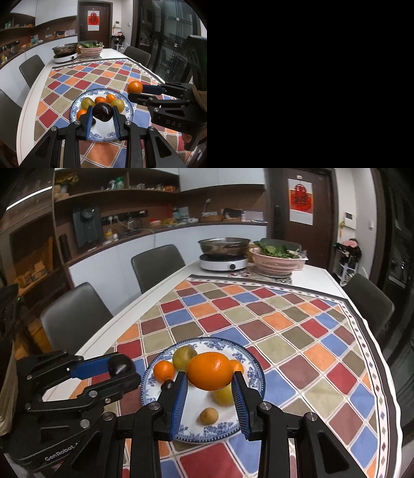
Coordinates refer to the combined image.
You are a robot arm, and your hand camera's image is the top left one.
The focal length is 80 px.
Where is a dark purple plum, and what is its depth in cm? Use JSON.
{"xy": [103, 111], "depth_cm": 10.3}
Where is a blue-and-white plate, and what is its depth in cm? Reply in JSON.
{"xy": [103, 138], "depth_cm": 18.6}
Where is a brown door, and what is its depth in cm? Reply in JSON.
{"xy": [104, 26], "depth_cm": 182.5}
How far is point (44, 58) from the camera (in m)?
1.42
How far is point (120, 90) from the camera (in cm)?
36.0
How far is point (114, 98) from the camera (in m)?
0.29
